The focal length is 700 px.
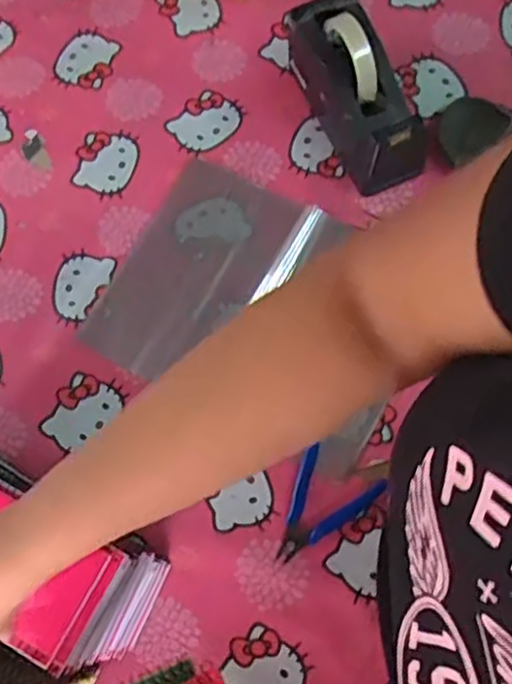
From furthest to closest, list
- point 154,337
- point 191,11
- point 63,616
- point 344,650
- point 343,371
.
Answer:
1. point 191,11
2. point 154,337
3. point 344,650
4. point 63,616
5. point 343,371

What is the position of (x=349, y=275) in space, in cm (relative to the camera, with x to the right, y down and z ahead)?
(4.5, -3.2, 33.9)

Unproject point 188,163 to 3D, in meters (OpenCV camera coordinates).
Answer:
(-0.076, -0.200, 0.784)

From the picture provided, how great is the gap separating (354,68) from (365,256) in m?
0.44

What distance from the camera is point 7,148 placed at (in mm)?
816

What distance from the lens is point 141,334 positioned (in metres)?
0.73

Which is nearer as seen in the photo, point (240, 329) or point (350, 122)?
point (240, 329)

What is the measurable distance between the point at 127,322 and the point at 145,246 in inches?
3.61

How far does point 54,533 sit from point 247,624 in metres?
0.33

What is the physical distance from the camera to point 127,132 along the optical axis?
2.669 ft

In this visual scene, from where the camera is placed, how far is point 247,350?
36.6cm

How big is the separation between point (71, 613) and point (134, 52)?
2.143ft

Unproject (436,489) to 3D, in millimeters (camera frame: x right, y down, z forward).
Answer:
(72, 59, 276)

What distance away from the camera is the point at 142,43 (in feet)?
2.79

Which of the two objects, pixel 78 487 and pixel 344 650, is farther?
pixel 344 650

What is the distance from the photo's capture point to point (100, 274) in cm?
76.1

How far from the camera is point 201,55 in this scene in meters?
0.84

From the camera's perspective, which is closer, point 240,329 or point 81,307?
point 240,329

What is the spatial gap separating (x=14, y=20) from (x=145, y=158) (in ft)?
0.88

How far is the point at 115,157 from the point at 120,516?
1.748 ft

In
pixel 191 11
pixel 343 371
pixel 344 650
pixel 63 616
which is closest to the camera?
pixel 343 371

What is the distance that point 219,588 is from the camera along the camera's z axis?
0.65 metres

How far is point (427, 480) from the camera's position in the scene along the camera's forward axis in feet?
0.93
